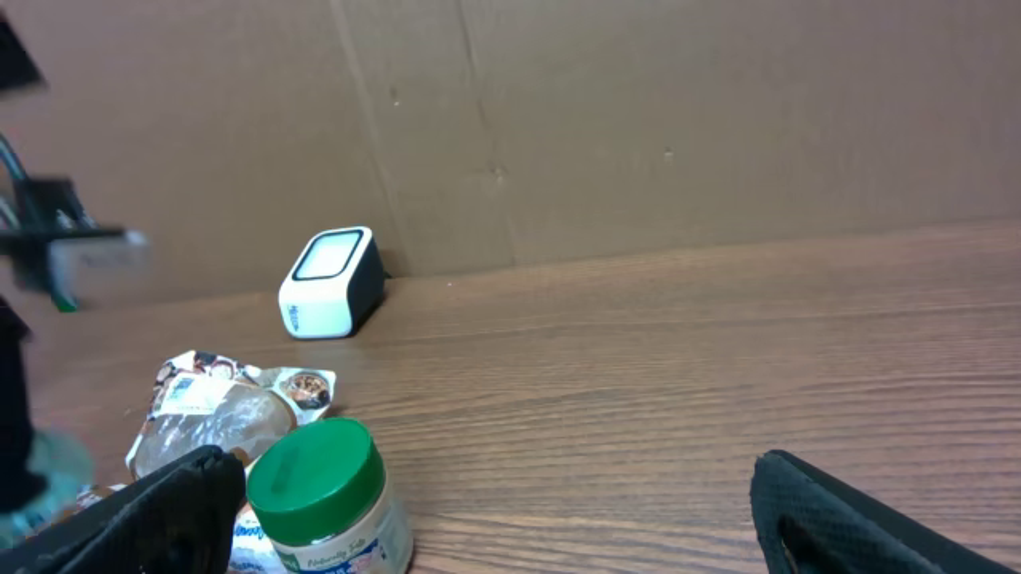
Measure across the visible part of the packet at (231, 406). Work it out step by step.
Real size: about 14.3 cm
Endpoints: (147, 417), (333, 393)
Size in pixels = sqrt((333 - 147)^2 + (417 - 393)^2) = 188 px
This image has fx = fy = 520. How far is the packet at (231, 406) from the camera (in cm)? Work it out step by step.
Distance = focal length * real size / size in pixels = 520 * 14.3 / 188 = 39.6 cm
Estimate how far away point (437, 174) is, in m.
0.631
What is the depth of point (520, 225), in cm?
63.6
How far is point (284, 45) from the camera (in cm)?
60.3
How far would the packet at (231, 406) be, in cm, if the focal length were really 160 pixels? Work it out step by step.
Distance = focal length * real size / size in pixels = 160 * 14.3 / 188 = 12.2 cm
